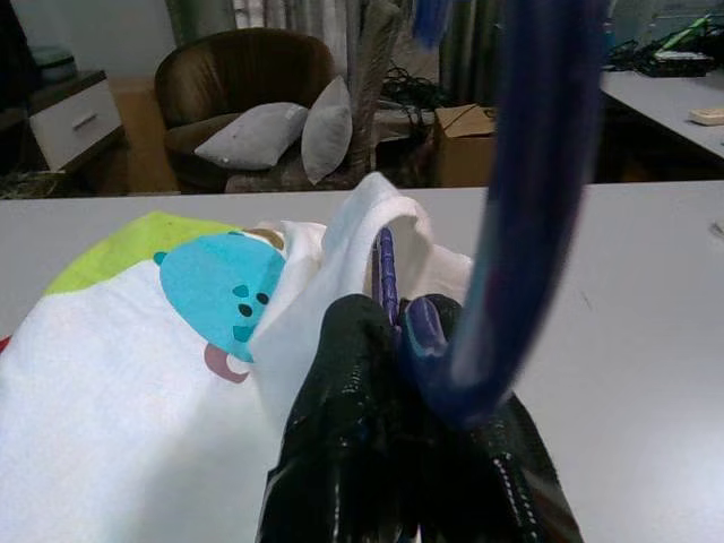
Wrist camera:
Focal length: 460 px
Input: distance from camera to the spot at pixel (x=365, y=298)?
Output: about 3.7 inches
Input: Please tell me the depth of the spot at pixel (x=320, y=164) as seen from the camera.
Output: about 49.5 inches
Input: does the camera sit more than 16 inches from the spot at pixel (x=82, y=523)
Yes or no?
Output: no
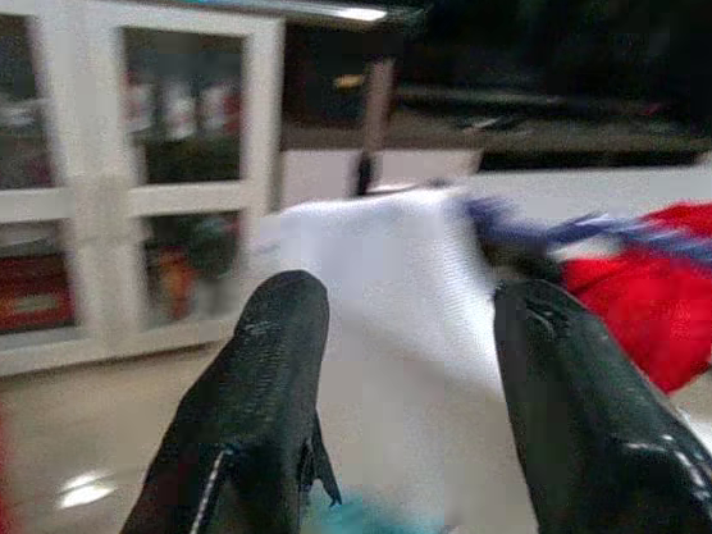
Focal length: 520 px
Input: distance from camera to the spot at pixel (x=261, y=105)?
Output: about 39.6 inches
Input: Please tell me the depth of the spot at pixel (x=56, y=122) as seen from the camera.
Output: about 35.5 inches
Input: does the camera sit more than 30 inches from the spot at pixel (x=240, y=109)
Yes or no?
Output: yes
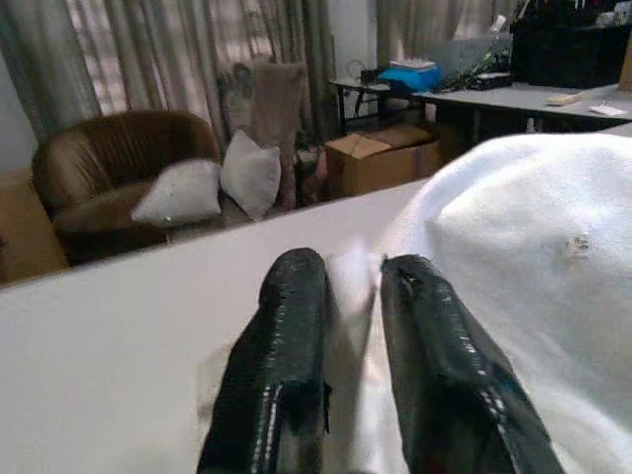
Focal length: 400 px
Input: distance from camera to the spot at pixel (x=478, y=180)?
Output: about 4.8 inches
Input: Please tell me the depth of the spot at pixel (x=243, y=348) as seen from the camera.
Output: about 2.5 inches
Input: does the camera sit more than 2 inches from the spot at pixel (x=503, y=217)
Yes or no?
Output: yes
